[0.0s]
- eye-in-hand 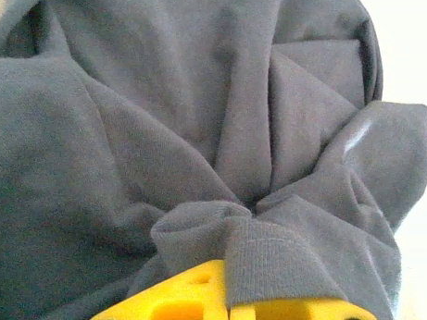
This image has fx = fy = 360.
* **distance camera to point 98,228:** 5.4 inches
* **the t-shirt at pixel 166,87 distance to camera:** 7.2 inches
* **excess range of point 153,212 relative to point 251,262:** 2.9 inches
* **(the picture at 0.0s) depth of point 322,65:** 9.7 inches
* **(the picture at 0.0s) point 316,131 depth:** 8.6 inches
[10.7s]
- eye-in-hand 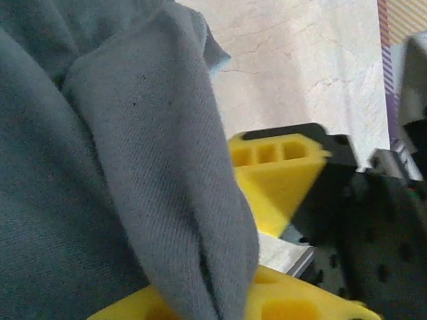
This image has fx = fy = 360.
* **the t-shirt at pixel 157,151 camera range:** 3.3 inches
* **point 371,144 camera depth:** 21.6 inches
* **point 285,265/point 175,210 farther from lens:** Point 285,265
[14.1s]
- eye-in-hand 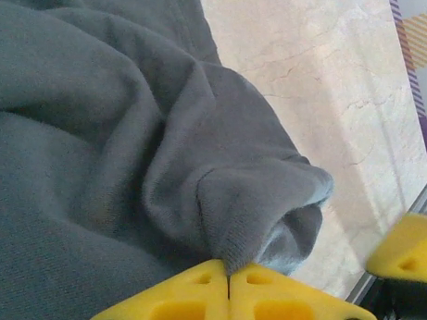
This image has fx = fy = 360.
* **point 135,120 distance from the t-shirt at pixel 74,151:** 1.1 inches
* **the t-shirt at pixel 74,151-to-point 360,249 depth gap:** 10.2 inches
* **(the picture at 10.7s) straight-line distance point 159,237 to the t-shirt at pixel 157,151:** 0.8 inches
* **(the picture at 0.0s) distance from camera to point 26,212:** 5.0 inches
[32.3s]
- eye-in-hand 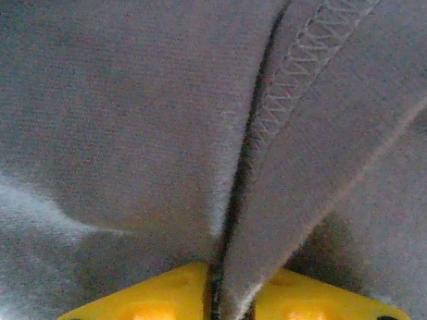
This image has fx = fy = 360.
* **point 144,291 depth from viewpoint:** 3.0 inches
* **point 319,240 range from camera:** 3.4 inches
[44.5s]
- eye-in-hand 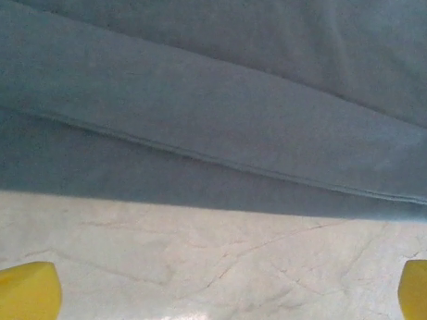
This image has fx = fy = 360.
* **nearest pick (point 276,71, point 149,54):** Point 149,54
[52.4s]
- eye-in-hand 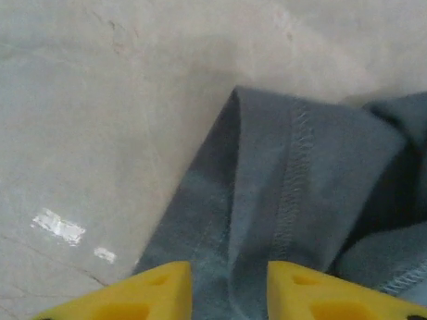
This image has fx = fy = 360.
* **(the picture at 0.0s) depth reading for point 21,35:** 5.7 inches
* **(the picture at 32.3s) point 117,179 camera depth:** 2.8 inches
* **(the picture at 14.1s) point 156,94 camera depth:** 7.1 inches
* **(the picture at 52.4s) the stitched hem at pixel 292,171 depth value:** 4.2 inches
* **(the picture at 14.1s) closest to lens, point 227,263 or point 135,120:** Point 227,263
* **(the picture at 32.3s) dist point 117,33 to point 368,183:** 2.5 inches
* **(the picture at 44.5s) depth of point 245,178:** 8.2 inches
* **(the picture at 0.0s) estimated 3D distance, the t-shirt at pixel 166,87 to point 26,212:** 3.5 inches
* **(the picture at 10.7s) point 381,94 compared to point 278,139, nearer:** Point 278,139
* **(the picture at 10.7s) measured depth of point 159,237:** 2.8 inches
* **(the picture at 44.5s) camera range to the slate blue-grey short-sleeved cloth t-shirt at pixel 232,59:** 7.8 inches
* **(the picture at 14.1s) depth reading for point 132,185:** 5.9 inches
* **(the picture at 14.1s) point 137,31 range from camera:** 7.2 inches
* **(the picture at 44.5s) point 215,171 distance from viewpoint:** 7.8 inches
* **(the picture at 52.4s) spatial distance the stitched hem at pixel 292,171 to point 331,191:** 0.6 inches
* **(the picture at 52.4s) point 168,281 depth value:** 3.1 inches
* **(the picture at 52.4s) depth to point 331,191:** 4.3 inches
